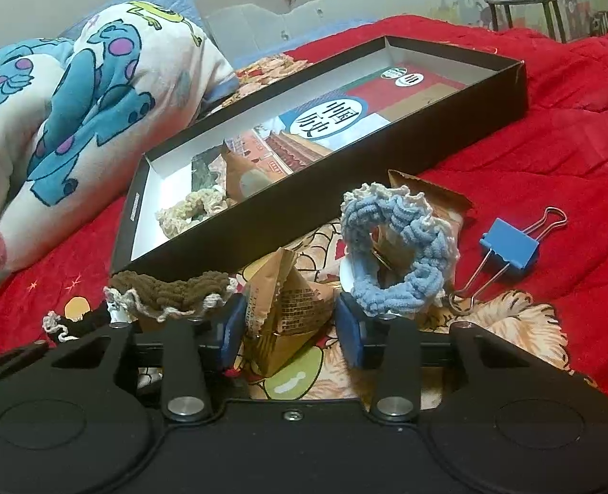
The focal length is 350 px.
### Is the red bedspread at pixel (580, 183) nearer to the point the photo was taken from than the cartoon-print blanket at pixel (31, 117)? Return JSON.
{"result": true}

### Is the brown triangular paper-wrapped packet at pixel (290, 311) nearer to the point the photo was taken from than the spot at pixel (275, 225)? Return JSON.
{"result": true}

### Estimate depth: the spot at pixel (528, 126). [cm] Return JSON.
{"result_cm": 20.7}

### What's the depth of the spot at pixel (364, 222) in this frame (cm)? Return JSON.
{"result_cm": 12.8}

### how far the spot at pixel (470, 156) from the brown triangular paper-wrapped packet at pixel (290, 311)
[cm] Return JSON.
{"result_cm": 16.0}

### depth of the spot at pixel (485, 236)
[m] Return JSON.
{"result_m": 0.147}

